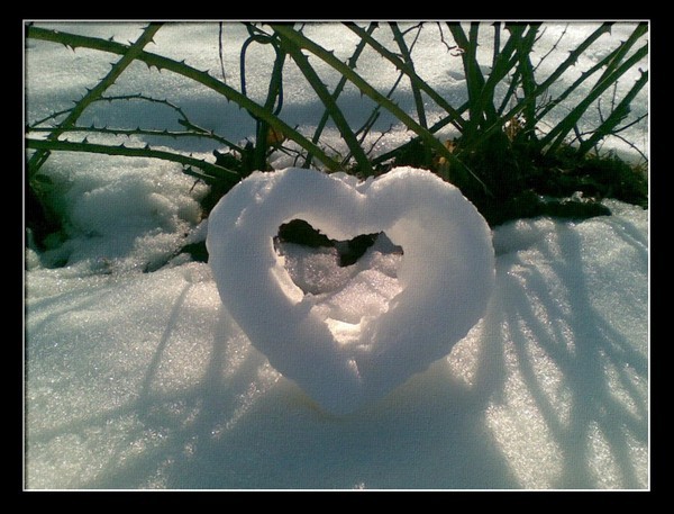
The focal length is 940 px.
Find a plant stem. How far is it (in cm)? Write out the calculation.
Pixel: (188, 73)
Endpoints: (30, 26), (338, 163)
Span in pixels = √((338 - 30)² + (163 - 26)²) = 337 px
Real span ≈ 35.8 cm
Depth = focal length × real span / span in pixels = 940 × 35.8 / 337 = 99.9 cm
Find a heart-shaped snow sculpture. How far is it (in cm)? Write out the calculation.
Pixel: (346, 215)
Endpoints: (211, 267), (492, 285)
Span in pixels = √((492 - 211)² + (285 - 267)²) = 282 px
Real span ≈ 25.2 cm
Depth = focal length × real span / span in pixels = 940 × 25.2 / 282 = 84.0 cm
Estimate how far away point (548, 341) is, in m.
0.920
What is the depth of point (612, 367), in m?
0.887
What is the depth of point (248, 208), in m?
0.833
